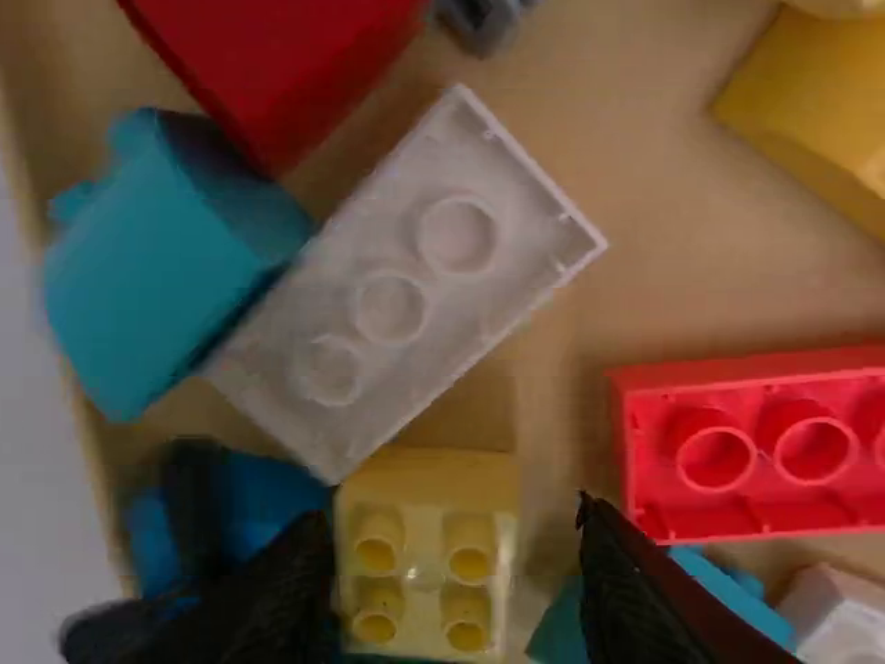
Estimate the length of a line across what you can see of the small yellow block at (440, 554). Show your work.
True size ≈ 2.9 cm
Edges: (335, 548), (512, 559)
Size in the image = sqrt((512 - 335)^2 + (559 - 548)^2) = 177 px
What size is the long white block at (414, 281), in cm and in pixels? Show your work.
True size ≈ 6.5 cm
Edges: (265, 431), (534, 162)
Size in the image = sqrt((534 - 265)^2 + (431 - 162)^2) = 380 px
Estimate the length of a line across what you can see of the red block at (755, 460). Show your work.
True size ≈ 3.1 cm
Edges: (747, 359), (762, 537)
Size in the image = sqrt((762 - 747)^2 + (537 - 359)^2) = 179 px
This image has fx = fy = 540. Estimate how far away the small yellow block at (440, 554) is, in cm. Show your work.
Distance from the camera = focal length * true size / size in the image = 540 * 2.9 / 177 = 8.8 cm
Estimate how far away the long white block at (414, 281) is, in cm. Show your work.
Distance from the camera = focal length * true size / size in the image = 540 * 6.5 / 380 = 9.2 cm
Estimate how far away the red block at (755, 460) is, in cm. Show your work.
Distance from the camera = focal length * true size / size in the image = 540 * 3.1 / 179 = 9.4 cm
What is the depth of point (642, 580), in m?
0.066
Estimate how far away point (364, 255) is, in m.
0.086
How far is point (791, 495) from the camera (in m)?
0.096
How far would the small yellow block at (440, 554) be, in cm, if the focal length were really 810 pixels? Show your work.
Distance from the camera = focal length * true size / size in the image = 810 * 2.9 / 177 = 13.3 cm
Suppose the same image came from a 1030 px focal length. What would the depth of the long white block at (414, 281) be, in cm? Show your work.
Distance from the camera = focal length * true size / size in the image = 1030 * 6.5 / 380 = 17.6 cm
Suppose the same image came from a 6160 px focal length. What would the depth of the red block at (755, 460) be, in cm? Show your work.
Distance from the camera = focal length * true size / size in the image = 6160 * 3.1 / 179 = 106.7 cm
